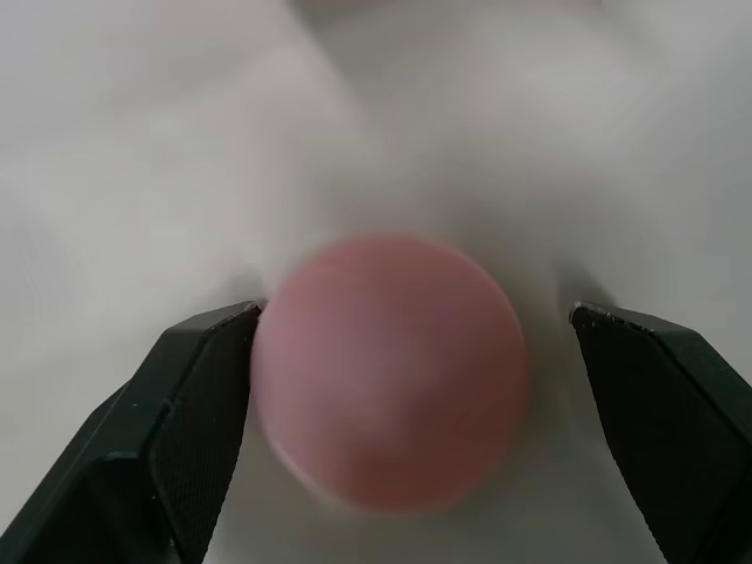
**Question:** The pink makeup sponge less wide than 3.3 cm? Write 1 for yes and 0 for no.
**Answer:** 0

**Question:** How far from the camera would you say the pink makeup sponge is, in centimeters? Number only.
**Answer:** 8.2

